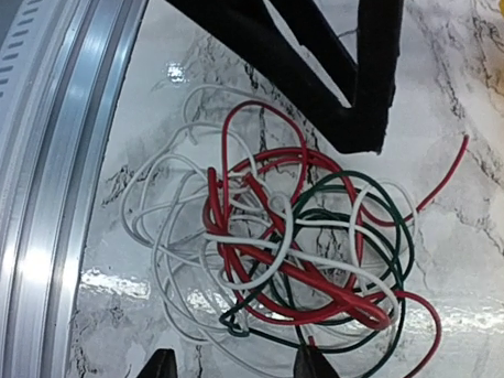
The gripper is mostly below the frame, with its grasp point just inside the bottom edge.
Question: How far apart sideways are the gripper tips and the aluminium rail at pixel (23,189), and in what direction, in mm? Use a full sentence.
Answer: The left/right gap between the gripper fingers and the aluminium rail at pixel (23,189) measures 123 mm left.

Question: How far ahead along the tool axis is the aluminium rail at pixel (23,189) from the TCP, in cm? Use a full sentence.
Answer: Along the tool axis, the aluminium rail at pixel (23,189) sits beyond the tool tip by 12 cm.

